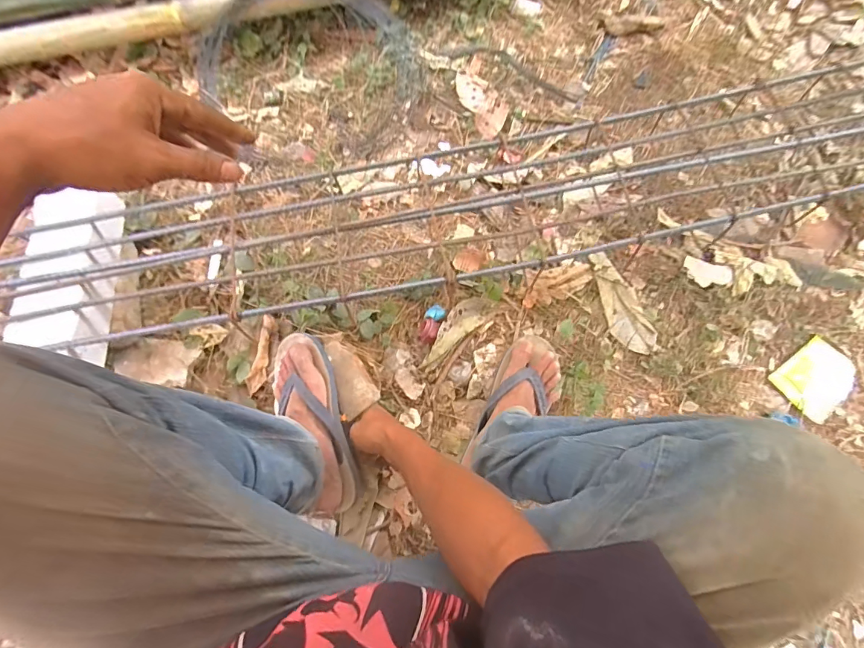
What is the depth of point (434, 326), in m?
0.763
